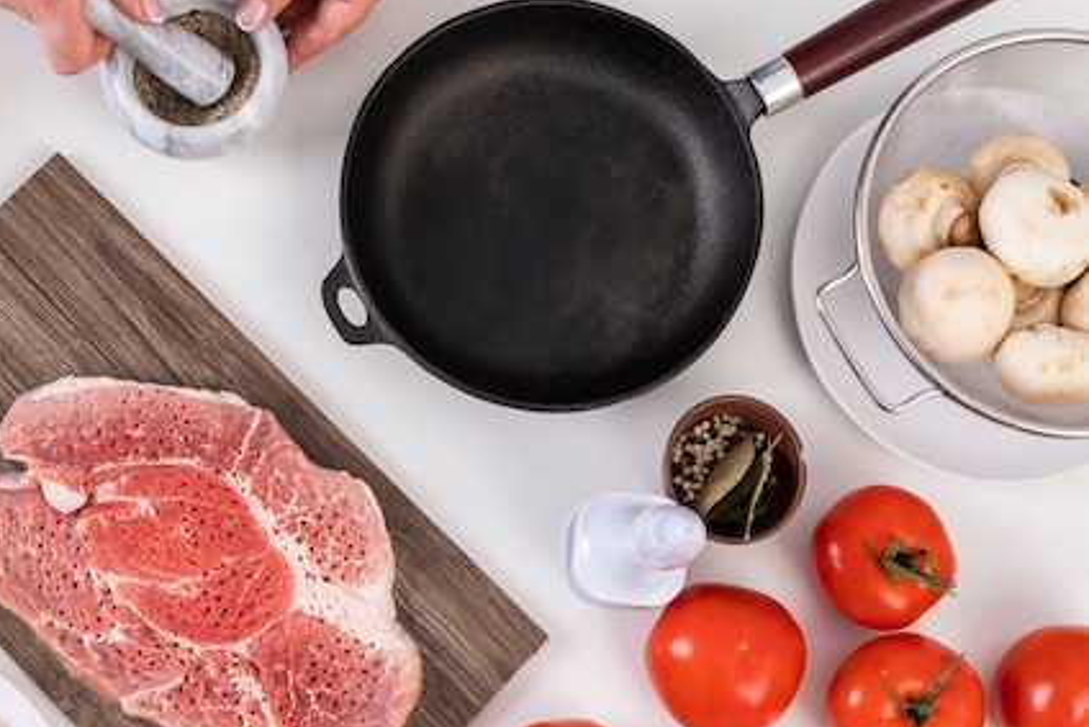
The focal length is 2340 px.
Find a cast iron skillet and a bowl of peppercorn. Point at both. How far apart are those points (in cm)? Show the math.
Cast iron skillet: pixel (584, 186), depth ≈ 119.8 cm
Bowl of peppercorn: pixel (735, 468), depth ≈ 115.8 cm
Offset across the image ≈ 15.8 cm
Depth offset = 119.8 − 115.8 = 4.0 cm
Straight-line distance = √(offset across the image² + depth offset²) = √(15.8² + 4.0²) = 16.3 cm
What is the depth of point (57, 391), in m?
1.202
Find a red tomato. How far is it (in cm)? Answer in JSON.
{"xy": [725, 658], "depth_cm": 114.8}
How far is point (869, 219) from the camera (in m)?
1.168
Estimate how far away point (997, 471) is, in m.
1.189
